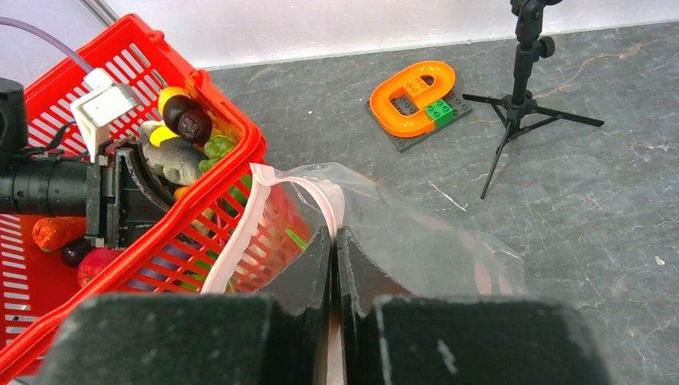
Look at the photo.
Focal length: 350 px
Query: How far does the camera sit from point (451, 211) in metres?
Result: roughly 0.463m
Query: Is point (181, 317) nearer to the point the photo was taken from than point (648, 357)? Write 1 for yes and 0 for no.
Result: 1
Query: Work out which of point (281, 365) and point (651, 53) is closer to the camera.
Result: point (281, 365)
Query: Say the depth of point (179, 88). Answer in metres.
Result: roughly 0.614m
Query: Point (175, 58) closer than 0.2m to the lens? Write 1 for yes and 0 for no.
Result: 0
Query: I want to know how far point (175, 58) is from point (648, 357). Answer in metres.
Result: roughly 0.605m
